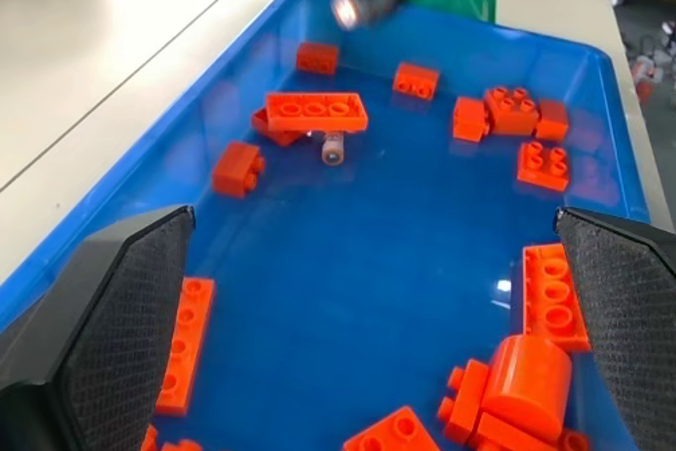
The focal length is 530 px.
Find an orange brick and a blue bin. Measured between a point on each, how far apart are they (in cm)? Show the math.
Orange brick: pixel (197, 291), depth ≈ 22.9 cm
Blue bin: pixel (364, 271), depth ≈ 26.4 cm
Difference in the image plane ≈ 7.4 cm
Depth difference = 26.4 − 22.9 = 3.5 cm
Distance = √(difference in the image plane² + depth difference²) = √(7.4² + 3.5²) = 8.2 cm
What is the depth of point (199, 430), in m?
0.200
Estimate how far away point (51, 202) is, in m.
0.284
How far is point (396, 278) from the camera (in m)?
0.262
